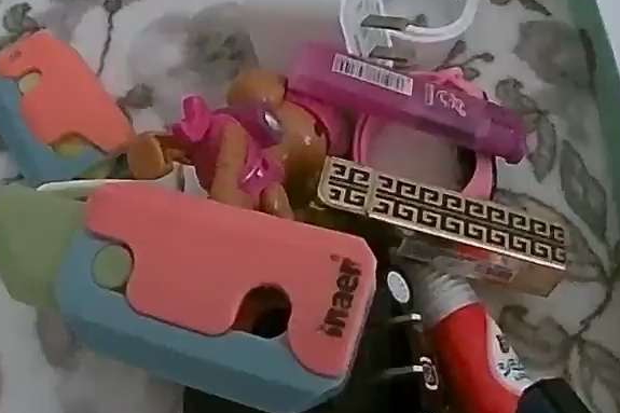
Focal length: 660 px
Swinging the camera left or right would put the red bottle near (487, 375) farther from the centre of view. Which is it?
left
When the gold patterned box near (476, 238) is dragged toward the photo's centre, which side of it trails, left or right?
right
